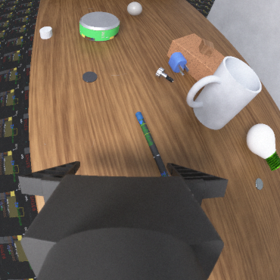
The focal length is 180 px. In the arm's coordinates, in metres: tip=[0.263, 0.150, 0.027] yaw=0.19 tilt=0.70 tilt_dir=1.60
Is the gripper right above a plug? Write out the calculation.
Plug: at (178, 63)
Spot straight below the gripper: (114, 183)
Error right in the image ~ 0.103 m
Error up in the image ~ 0.206 m
Image right, in the arm's axes = (cos(yaw), sin(yaw)) = (cos(0.19), sin(0.19)) = (0.982, 0.189)
Image up, in the arm's axes = (-sin(yaw), cos(yaw)) = (-0.189, 0.982)
Move = error right * image right + error up * image up = 0.103 * (0.982, 0.189) + 0.206 * (-0.189, 0.982) = (0.062, 0.222) m
Target = tip + move = (0.263, 0.150) + (0.062, 0.222) = (0.325, 0.372) m
Distance to move = sqrt(0.062**2 + 0.222**2) = 0.230 m
Lined up (within 0.02 m)? 0.230 >= 0.02, so no
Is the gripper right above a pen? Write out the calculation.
Pen: at (151, 144)
Spot straight below the gripper: (114, 183)
Error right in the image ~ 0.046 m
Error up in the image ~ 0.051 m
Image right, in the arm's axes = (cos(yaw), sin(yaw)) = (cos(0.19), sin(0.19)) = (0.982, 0.189)
Image up, in the arm's axes = (-sin(yaw), cos(yaw)) = (-0.189, 0.982)
Move = error right * image right + error up * image up = 0.046 * (0.982, 0.189) + 0.051 * (-0.189, 0.982) = (0.036, 0.059) m
Target = tip + move = (0.263, 0.150) + (0.036, 0.059) = (0.299, 0.209) m
Distance to move = sqrt(0.036**2 + 0.059**2) = 0.069 m
Lined up (within 0.02 m)? 0.069 >= 0.02, so no
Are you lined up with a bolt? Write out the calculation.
Bolt: at (163, 75)
Spot straight below the gripper: (114, 183)
Error right in the image ~ 0.075 m
Error up in the image ~ 0.184 m
Image right, in the arm's axes = (cos(yaw), sin(yaw)) = (cos(0.19), sin(0.19)) = (0.982, 0.189)
Image up, in the arm's axes = (-sin(yaw), cos(yaw)) = (-0.189, 0.982)
Move = error right * image right + error up * image up = 0.075 * (0.982, 0.189) + 0.184 * (-0.189, 0.982) = (0.039, 0.195) m
Target = tip + move = (0.263, 0.150) + (0.039, 0.195) = (0.302, 0.345) m
Distance to move = sqrt(0.039**2 + 0.195**2) = 0.199 m
Lined up (within 0.02 m)? 0.199 >= 0.02, so no
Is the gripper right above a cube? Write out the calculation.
Cube: at (206, 48)
Spot straight below the gripper: (114, 183)
Error right in the image ~ 0.155 m
Error up in the image ~ 0.235 m
Image right, in the arm's axes = (cos(yaw), sin(yaw)) = (cos(0.19), sin(0.19)) = (0.982, 0.189)
Image up, in the arm's axes = (-sin(yaw), cos(yaw)) = (-0.189, 0.982)
Move = error right * image right + error up * image up = 0.155 * (0.982, 0.189) + 0.235 * (-0.189, 0.982) = (0.108, 0.260) m
Target = tip + move = (0.263, 0.150) + (0.108, 0.260) = (0.371, 0.410) m
Distance to move = sqrt(0.108**2 + 0.260**2) = 0.282 m
Lined up (within 0.02 m)? 0.282 >= 0.02, so no
